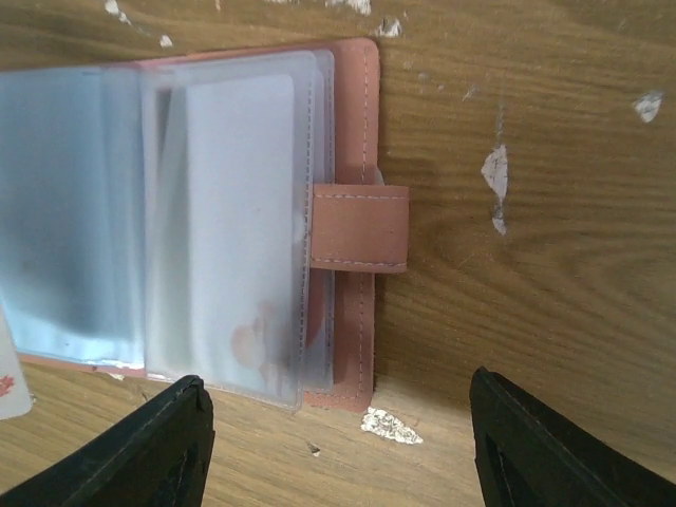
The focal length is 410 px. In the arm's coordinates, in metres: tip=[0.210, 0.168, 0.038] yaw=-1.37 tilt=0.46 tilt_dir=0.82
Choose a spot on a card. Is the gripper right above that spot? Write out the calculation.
Card: pixel (15, 396)
Going straight down, the gripper lands at: (364, 362)
Offset right in the picture ≈ -0.088 m
Offset up in the picture ≈ -0.006 m
Picture right, in the arm's axes = (cos(yaw), sin(yaw)) = (cos(-1.37), sin(-1.37)) = (0.199, -0.980)
Picture up, in the arm's axes = (-sin(yaw), cos(yaw)) = (0.980, 0.199)
Move = offset right × picture right + offset up × picture up = -0.088 × (0.199, -0.980) + (-0.006) × (0.980, 0.199) = (-0.023, 0.085) m
New position = tip + move = (0.210, 0.168) + (-0.023, 0.085) = (0.187, 0.253) m
Length of the move = √((-0.023)² + 0.085²) = 0.088 m
Lined up (within 0.02 m)? 0.088 ≥ 0.02, so no
